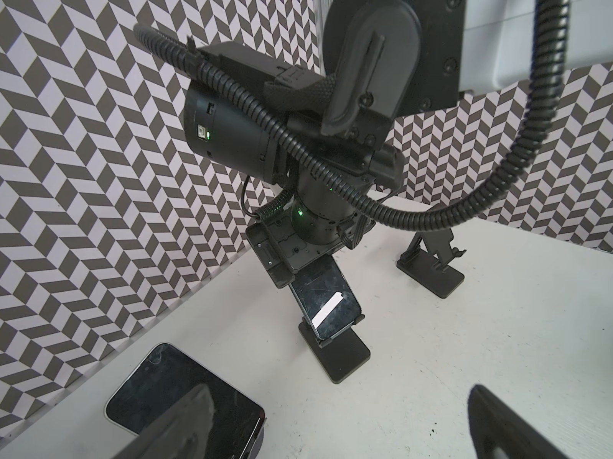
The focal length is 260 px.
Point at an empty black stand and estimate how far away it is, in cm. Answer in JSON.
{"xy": [431, 261], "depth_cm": 51.4}
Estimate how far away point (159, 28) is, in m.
0.375
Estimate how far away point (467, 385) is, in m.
0.350
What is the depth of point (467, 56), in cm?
11.9
